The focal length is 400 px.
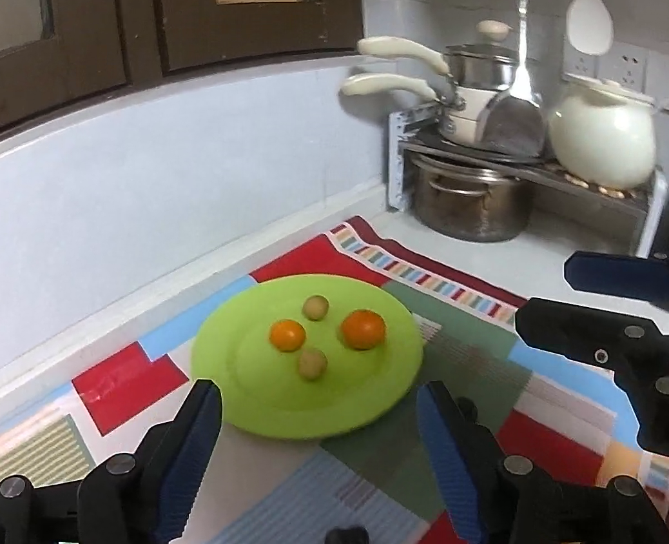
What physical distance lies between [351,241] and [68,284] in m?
0.363

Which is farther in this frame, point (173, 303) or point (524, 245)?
point (524, 245)

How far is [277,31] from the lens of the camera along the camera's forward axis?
0.458 m

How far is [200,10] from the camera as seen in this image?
369mm

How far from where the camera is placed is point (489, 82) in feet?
1.532

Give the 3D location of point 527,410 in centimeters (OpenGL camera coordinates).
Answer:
(17.1, -12.0, -30.4)

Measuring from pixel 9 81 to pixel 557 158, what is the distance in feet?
2.065

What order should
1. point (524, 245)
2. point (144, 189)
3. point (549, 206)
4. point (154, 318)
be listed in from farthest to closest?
1. point (549, 206)
2. point (524, 245)
3. point (154, 318)
4. point (144, 189)

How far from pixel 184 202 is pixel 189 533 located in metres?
0.313

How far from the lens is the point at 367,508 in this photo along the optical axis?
0.244m

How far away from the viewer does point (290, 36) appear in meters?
0.477

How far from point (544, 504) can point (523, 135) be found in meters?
0.502

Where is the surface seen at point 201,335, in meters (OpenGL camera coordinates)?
(-0.133, -0.063, -0.377)

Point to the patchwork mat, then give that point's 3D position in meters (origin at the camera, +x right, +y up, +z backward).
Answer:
[131,391], at (-0.196, -0.114, -0.334)

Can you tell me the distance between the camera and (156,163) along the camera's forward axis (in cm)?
35.0

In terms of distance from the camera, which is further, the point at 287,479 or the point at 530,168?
the point at 530,168

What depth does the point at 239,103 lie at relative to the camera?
0.394 metres

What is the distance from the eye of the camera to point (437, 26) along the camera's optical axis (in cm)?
56.4
